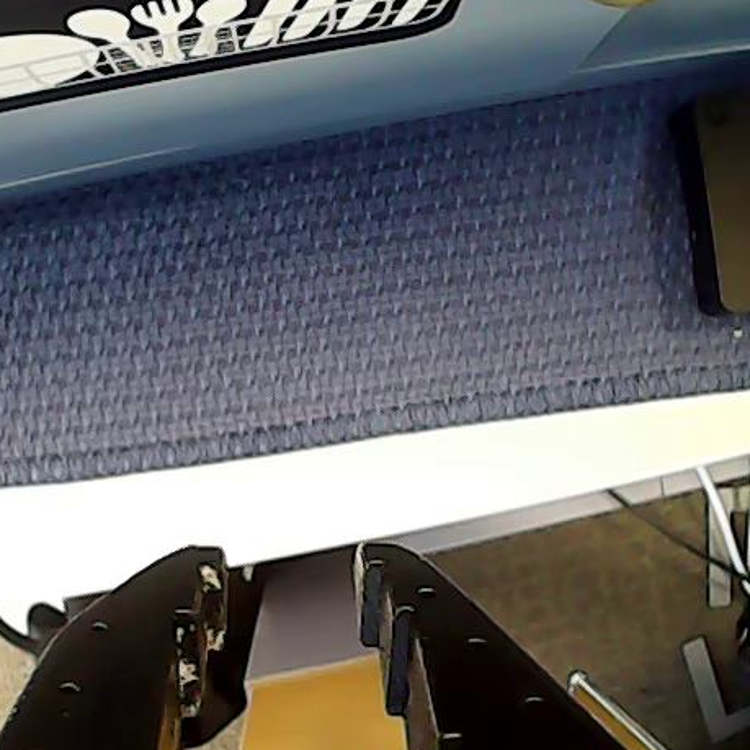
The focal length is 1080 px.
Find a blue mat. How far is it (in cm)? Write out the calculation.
Location: (229, 298)
Edges: (192, 164), (232, 456)
Size in pixels = √((232 - 192)² + (456 - 164)²) = 295 px
Real size ≈ 8.3 cm
Depth = focal length · real size / size in pixels = 1080 · 8.3 / 295 = 30.4 cm
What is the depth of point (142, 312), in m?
0.30
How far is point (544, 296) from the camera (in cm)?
30.0
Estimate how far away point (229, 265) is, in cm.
30.1
